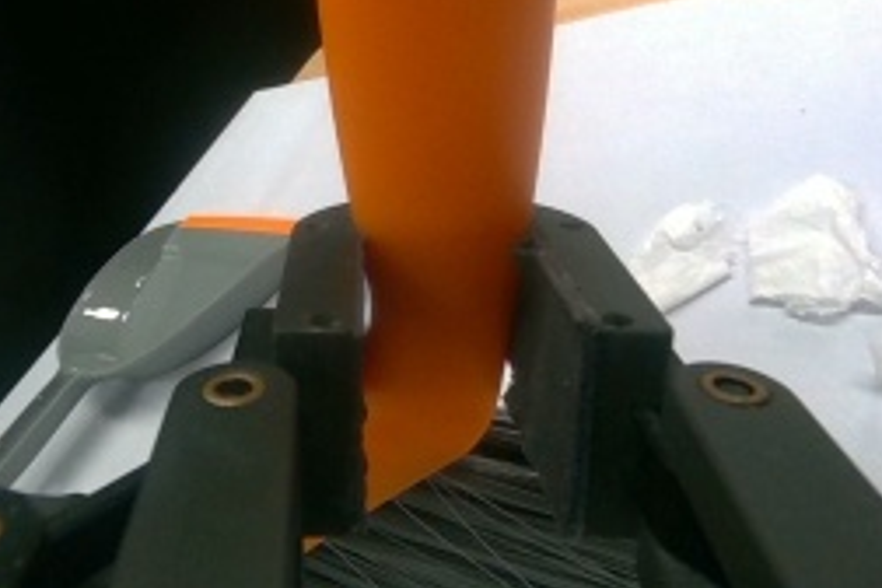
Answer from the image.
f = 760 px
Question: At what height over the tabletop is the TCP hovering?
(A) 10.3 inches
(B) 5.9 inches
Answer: B

